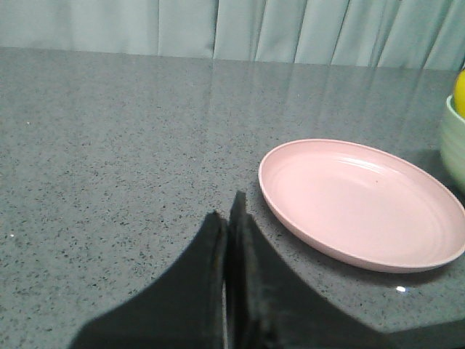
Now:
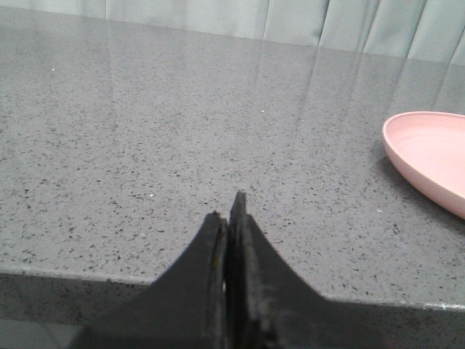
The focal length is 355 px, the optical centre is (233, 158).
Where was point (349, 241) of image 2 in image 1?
hidden
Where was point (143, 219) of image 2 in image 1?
[28, 320]
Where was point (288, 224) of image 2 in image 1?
hidden
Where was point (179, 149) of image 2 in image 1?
[65, 221]
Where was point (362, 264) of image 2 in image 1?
hidden
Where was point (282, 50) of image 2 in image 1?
[177, 67]
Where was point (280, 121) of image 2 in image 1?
[171, 164]
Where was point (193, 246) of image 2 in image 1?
on the gripper
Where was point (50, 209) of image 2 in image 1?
out of view
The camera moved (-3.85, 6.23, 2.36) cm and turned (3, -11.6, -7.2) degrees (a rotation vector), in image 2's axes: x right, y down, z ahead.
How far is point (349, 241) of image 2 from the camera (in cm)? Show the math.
In image 1: hidden, so can't triangulate
Depth ≈ 22.2 cm
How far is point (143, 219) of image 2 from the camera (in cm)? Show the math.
In image 1: (28, 320)
Lens distortion: small
With the camera's turn undone = (28, 320) rotated by (-3, 11.6, 7.2) degrees = (94, 305)
Shift in y = 305 − 219 = 86 px
Pixels from centre = 305 − 158 = 147 px
Depth = (focal length × move down − pixels from centre × move ahead) / shift = (355 × 6.23 − 147 × 2.36) / 86 = (2211.65 − 346.92) / 86 = 1864.73 / 86 = 21.7 cm
